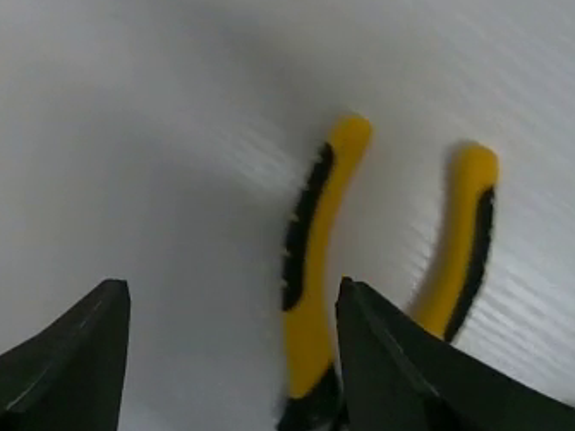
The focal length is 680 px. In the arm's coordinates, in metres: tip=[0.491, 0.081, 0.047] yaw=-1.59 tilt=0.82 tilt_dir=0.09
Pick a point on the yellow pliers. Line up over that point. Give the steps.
Yellow pliers: pixel (313, 261)
Where the gripper would land: (256, 261)
Gap right in the image ≈ 0.018 m
Gap up in the image ≈ 0.001 m
Image right, in the arm's axes = (cos(yaw), sin(yaw)) = (cos(-1.59), sin(-1.59)) = (-0.019, -1.000)
Image up, in the arm's axes = (-sin(yaw), cos(yaw)) = (1.000, -0.019)
Move = gap right × image right + gap up × image up = 0.018 × (-0.019, -1.000) + 0.001 × (1.000, -0.019) = (0.001, -0.018) m
New position = tip + move = (0.491, 0.081) + (0.001, -0.018) = (0.492, 0.063) m
Length of the move = √(0.001² + (-0.018)²) = 0.018 m
Lined up already (within 0.02 m)? 0.018 < 0.02, so yes
